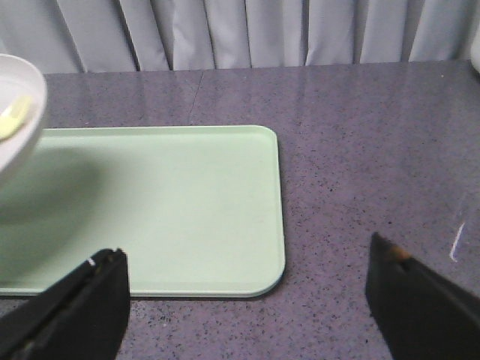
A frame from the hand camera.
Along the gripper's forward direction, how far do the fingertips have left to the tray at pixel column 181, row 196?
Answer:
27 cm along the approach axis.
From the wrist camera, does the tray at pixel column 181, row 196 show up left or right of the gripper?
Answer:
Looks like left.
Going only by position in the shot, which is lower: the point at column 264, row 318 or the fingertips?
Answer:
The point at column 264, row 318 is lower in the shot.
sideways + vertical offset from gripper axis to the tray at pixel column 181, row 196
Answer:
The gripper should go 7 cm to the left and 10 cm down.
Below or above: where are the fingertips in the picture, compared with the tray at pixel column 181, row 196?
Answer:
The fingertips appear below the tray at pixel column 181, row 196 in the picture.
